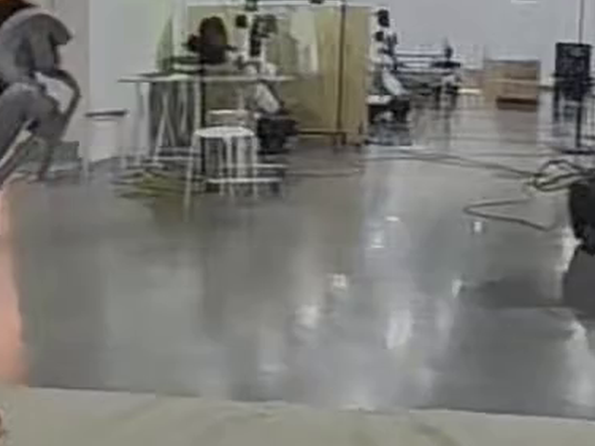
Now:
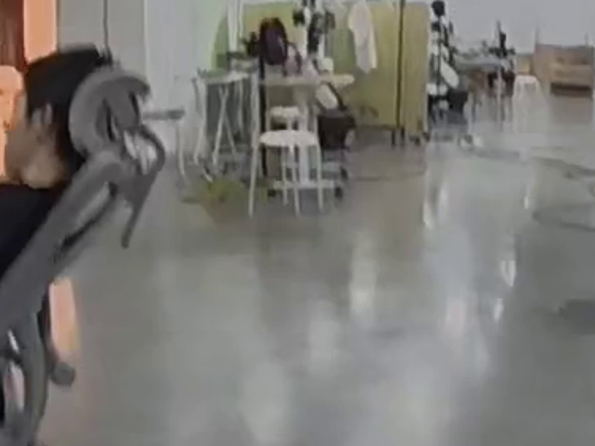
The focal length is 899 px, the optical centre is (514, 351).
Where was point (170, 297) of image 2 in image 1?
[110, 279]
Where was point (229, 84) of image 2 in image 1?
[171, 86]
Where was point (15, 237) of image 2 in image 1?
out of view
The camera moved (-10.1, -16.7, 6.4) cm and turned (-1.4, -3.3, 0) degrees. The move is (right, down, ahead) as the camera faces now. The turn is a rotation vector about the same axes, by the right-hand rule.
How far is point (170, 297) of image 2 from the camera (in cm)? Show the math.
In image 1: (110, 279)
Lens distortion: too large to triangulate
Depth ≈ 357.2 cm
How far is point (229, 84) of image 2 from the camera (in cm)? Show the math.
In image 1: (171, 86)
Lens distortion: too large to triangulate
Depth ≈ 597.6 cm
